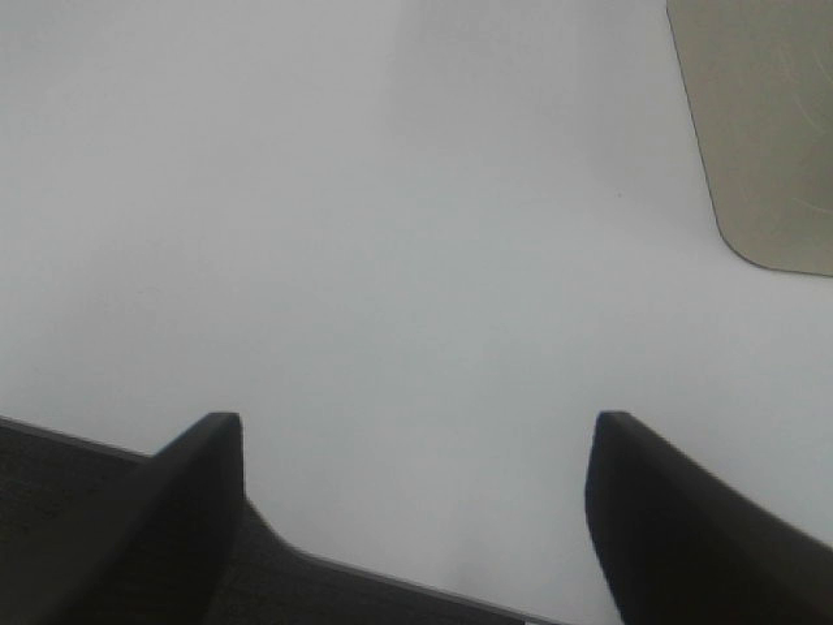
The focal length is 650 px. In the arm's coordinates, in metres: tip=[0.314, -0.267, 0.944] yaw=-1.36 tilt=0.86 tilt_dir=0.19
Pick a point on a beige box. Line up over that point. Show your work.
Beige box: at (768, 117)
Where the gripper would land: (397, 572)
Error right in the picture ≈ 0.218 m
Error up in the picture ≈ 0.244 m
Picture right, in the arm's axes = (cos(yaw), sin(yaw)) = (cos(-1.36), sin(-1.36)) = (0.209, -0.978)
Picture up, in the arm's axes = (-sin(yaw), cos(yaw)) = (0.978, 0.209)
Move = error right × picture right + error up × picture up = 0.218 × (0.209, -0.978) + 0.244 × (0.978, 0.209) = (0.284, -0.162) m
Target = tip + move = (0.314, -0.267) + (0.284, -0.162) = (0.598, -0.429) m
Distance to move = √(0.284² + (-0.162)²) = 0.327 m
Lined up before the move (within 0.02 m)? 0.327 ≥ 0.02, so no
